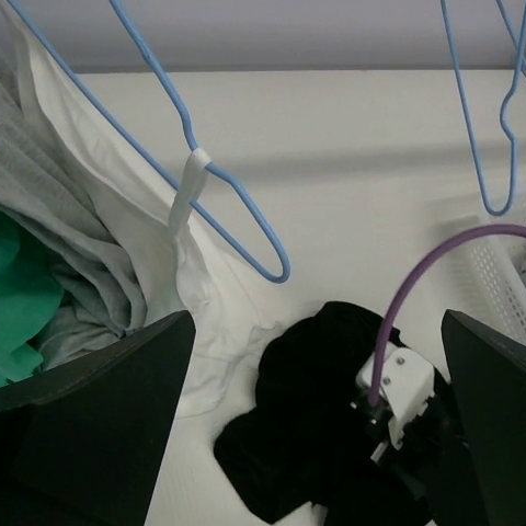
How far is the black garment at <300, 449> in front of your fingers, counting only the gripper's forward direction?
[1] 54 mm
[2] 110 mm
[3] 228 mm
[4] 26 mm
1
Should the end effector go left or right so it's aligned with the black garment at <300, 449>?
[1] right
[2] left
2
